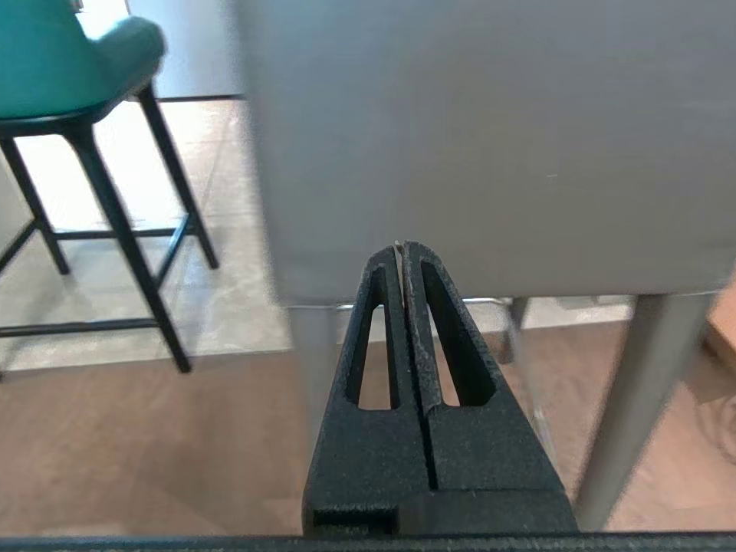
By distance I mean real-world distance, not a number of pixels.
The spot at pixel (227, 239) lies at a distance from the spot at pixel (208, 388) of about 54.7cm.
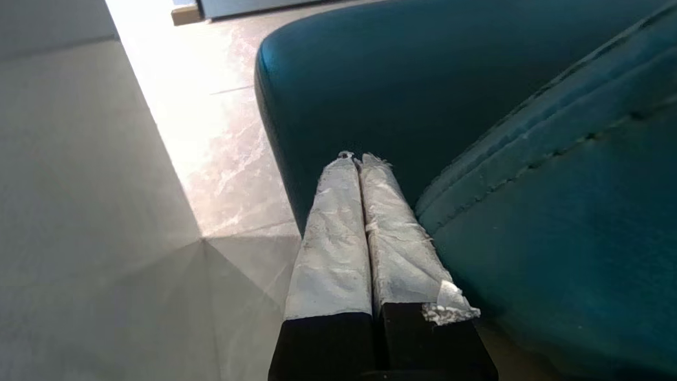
The spot at pixel (178, 23) lies at a distance from the spot at pixel (204, 182) of about 80.9cm.
